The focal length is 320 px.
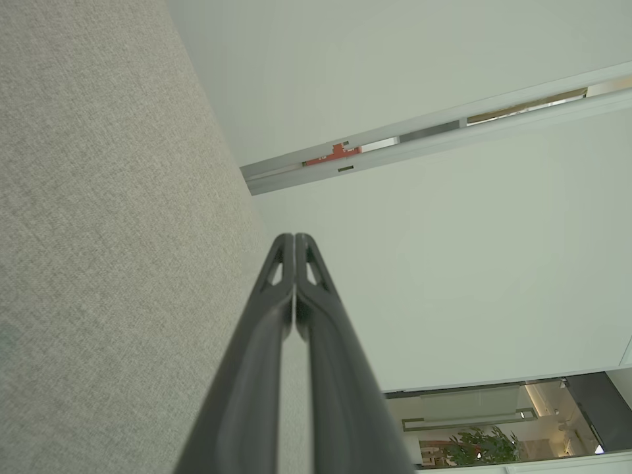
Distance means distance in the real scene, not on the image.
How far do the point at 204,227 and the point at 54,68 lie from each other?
157mm

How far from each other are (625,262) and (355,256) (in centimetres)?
65.9

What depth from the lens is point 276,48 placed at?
1.974ft

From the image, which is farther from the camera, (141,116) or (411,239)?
(411,239)

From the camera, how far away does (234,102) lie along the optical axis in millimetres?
658

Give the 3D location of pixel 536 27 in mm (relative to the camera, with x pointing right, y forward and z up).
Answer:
(393, 579, 373)

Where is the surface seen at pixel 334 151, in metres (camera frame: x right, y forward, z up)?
(0.041, 0.717, 0.192)

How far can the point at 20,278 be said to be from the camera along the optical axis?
128 millimetres

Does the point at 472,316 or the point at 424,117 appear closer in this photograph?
the point at 424,117

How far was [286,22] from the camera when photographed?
0.577 metres

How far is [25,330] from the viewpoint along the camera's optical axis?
4.99 inches

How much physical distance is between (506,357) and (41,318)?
1254 mm

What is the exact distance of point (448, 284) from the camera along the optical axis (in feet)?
3.004

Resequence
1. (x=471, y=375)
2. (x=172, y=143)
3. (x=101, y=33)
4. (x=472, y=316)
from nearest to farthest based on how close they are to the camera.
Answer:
(x=101, y=33) < (x=172, y=143) < (x=472, y=316) < (x=471, y=375)

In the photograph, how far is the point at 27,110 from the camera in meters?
0.140

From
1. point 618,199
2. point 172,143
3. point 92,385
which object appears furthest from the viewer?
point 618,199

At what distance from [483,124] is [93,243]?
28.76 inches

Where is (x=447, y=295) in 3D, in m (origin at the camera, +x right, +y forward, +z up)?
(0.365, 0.941, -0.164)

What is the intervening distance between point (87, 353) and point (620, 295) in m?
1.189

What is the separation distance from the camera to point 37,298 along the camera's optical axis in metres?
0.134

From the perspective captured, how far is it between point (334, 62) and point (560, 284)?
0.818 metres

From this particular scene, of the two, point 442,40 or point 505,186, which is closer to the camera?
point 442,40

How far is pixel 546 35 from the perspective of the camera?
586mm
